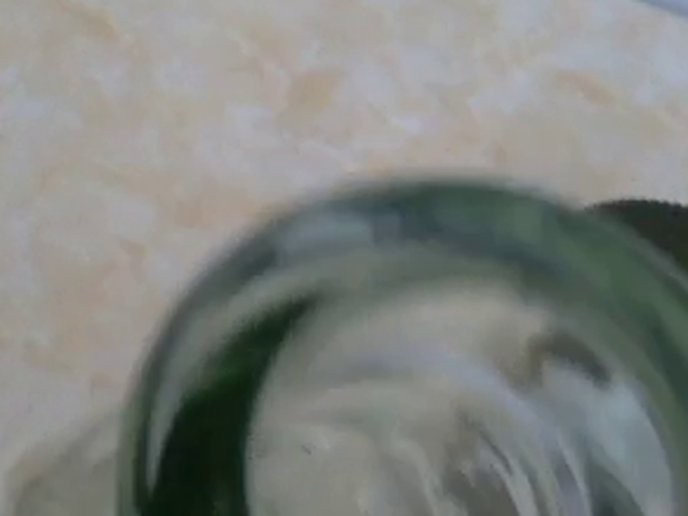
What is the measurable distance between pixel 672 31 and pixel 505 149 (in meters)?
0.09

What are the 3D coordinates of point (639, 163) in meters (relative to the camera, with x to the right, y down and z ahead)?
(0.102, -0.032, 0.366)

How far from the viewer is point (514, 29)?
14.85 inches

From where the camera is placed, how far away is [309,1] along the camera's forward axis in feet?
1.19

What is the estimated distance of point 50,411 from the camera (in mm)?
291

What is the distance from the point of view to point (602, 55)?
38.1cm

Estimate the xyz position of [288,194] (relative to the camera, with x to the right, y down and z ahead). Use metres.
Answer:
(-0.018, -0.020, 0.334)

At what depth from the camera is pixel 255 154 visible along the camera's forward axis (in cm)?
33.7

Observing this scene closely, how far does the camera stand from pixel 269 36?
0.35 metres

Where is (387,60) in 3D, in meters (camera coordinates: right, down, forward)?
(0.014, -0.067, 0.361)

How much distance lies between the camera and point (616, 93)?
0.38 m

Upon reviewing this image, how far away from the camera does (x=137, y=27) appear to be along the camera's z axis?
0.34 metres

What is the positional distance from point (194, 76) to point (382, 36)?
6.9 centimetres

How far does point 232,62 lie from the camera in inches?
13.69

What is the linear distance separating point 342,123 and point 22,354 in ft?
0.43

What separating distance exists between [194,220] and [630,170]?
15.3 cm
